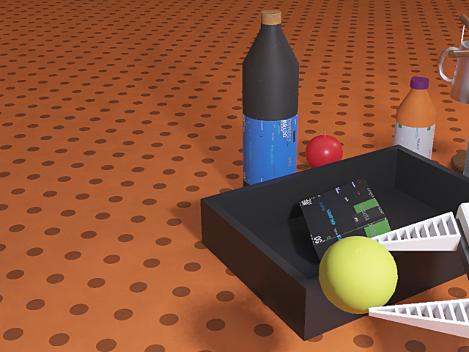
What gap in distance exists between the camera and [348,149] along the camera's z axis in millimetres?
1296

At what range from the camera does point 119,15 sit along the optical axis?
96.72 inches

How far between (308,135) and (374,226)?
0.509 m

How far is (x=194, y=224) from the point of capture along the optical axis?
1038mm

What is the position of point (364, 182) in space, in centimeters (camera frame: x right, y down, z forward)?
(19.3, 0.9, 98.0)

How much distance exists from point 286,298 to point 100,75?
3.716 feet

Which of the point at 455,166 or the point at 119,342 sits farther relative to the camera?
the point at 455,166

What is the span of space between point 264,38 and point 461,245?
0.486m

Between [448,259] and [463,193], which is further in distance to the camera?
[463,193]

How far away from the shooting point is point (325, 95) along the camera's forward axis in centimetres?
159.0

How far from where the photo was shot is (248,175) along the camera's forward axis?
106.8cm

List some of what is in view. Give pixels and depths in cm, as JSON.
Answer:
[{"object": "bottle", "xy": [416, 119], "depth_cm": 109.5}, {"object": "mug", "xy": [459, 75], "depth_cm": 122.8}]

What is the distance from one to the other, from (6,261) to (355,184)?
20.46 inches

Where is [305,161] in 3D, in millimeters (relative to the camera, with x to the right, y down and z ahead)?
(133, -27, 1246)

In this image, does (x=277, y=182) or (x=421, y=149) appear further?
(x=421, y=149)

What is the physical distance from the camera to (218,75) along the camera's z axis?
5.734 ft

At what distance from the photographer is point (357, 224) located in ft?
2.911

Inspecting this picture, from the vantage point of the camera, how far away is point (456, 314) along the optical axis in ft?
1.854
